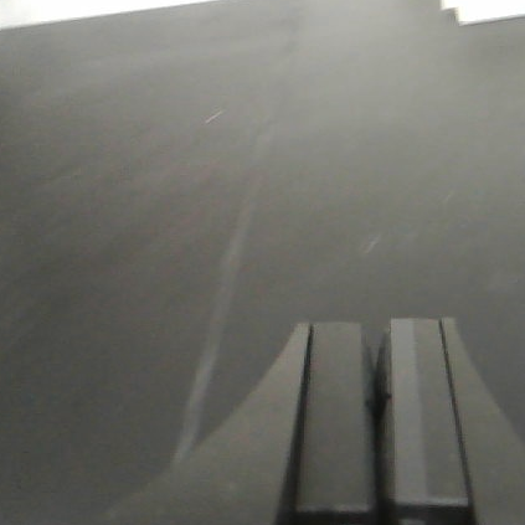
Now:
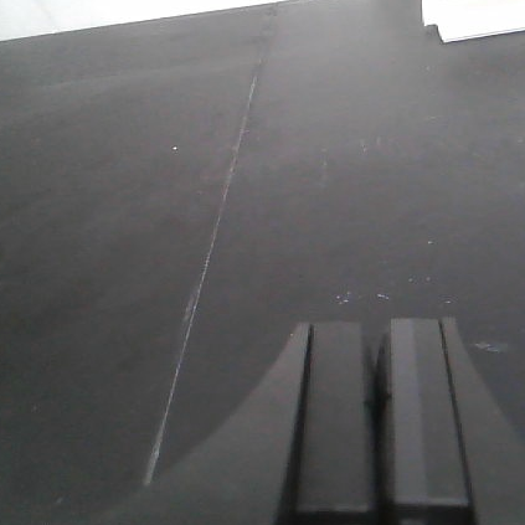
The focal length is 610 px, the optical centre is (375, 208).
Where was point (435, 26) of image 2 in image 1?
[454, 10]
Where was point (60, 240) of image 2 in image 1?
[111, 196]
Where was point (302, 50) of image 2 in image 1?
[327, 31]
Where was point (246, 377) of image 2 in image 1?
[283, 307]
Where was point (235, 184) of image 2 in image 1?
[268, 149]
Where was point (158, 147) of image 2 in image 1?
[195, 117]
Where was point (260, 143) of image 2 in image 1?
[289, 114]
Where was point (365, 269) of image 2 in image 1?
[388, 221]
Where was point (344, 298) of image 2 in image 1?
[369, 244]
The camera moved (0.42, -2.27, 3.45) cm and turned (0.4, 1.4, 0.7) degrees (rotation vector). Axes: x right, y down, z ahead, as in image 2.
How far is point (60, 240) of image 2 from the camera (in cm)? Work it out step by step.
Match in image 1: (111, 196)
Lens distortion: small
Without the rotation = (111, 196) rotated by (-0.4, -1.4, -0.7) degrees = (93, 204)
Parallax in y = 204 − 240 = -36 px
Pixels from centre = 204 − 208 = -4 px
Depth = (focal length × move down − pixels from centre × move ahead) ÷ parallax = (610 × (-2.27) − (-4) × 3.45) ÷ (-36) = (-1384.7 − (-13.8)) ÷ (-36) = -1370.9 ÷ (-36) = 38.1 cm
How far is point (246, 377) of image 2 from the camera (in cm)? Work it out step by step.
Match in image 1: (283, 307)
Lens distortion: small
Without the rotation = (283, 307) rotated by (-0.4, -1.4, -0.7) degrees = (269, 313)
Parallax in y = 313 − 377 = -64 px
Pixels from centre = 313 − 208 = 105 px
Depth = (focal length × move down − pixels from centre × move ahead) ÷ parallax = (610 × (-2.27) − 105 × 3.45) ÷ (-64) = (-1384.7 − 362.25) ÷ (-64) = -1746.95 ÷ (-64) = 27.3 cm
